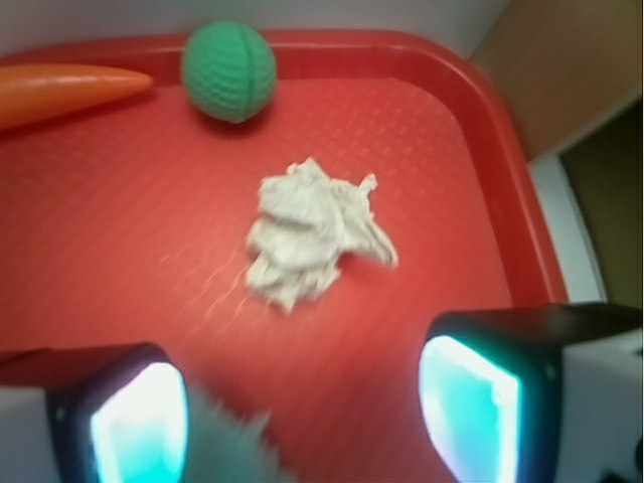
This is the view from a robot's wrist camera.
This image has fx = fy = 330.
distance camera the white paper at <311, 230>
No need to be exact. Write numbers in words. Four inches
distance camera the spot at pixel <506, 191>
No need to be exact. Write numbers in words. Six inches
distance camera the spot at pixel <406, 418>
No need to be exact. Write numbers in words. Five inches
distance camera the spot at pixel <333, 142>
No need to be exact. Write numbers in words. Six inches
